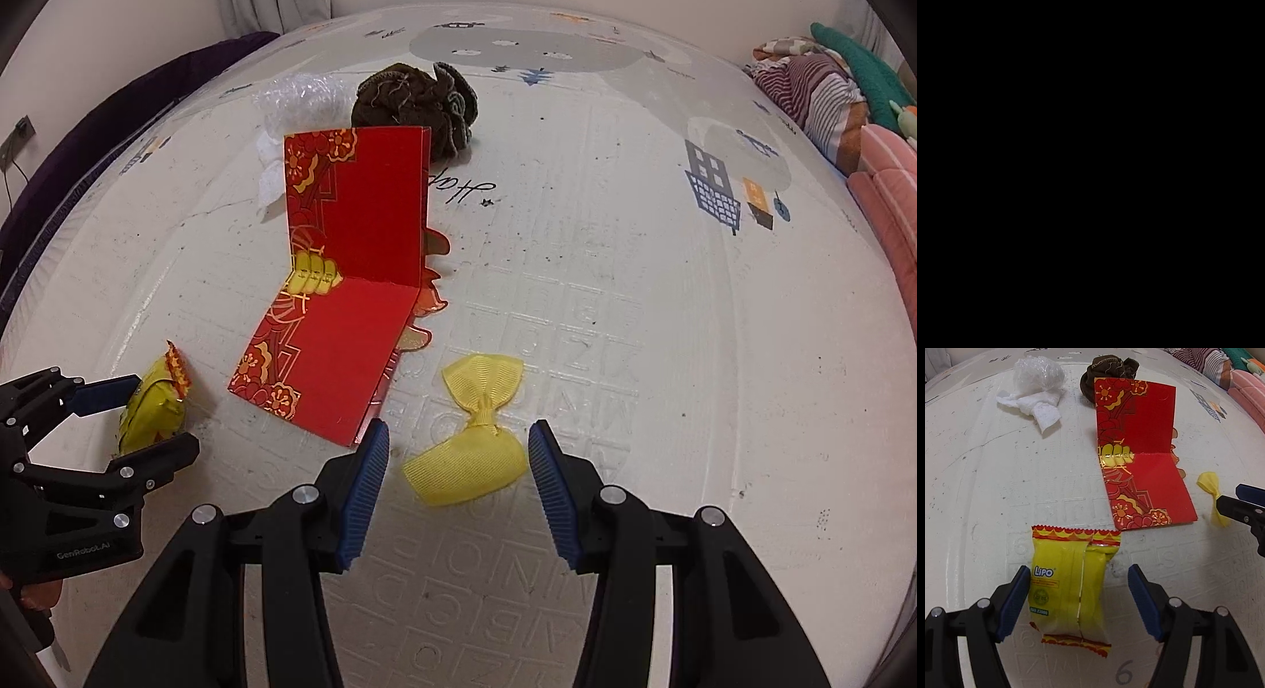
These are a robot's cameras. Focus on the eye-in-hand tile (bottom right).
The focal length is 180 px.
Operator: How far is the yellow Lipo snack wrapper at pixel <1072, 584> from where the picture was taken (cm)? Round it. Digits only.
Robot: 10
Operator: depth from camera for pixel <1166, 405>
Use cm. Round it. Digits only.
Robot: 15
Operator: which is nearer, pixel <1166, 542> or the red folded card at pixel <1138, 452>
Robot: pixel <1166, 542>
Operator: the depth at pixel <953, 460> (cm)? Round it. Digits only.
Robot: 15
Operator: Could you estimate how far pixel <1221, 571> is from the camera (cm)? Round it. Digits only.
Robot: 14
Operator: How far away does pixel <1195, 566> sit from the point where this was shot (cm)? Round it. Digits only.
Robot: 14
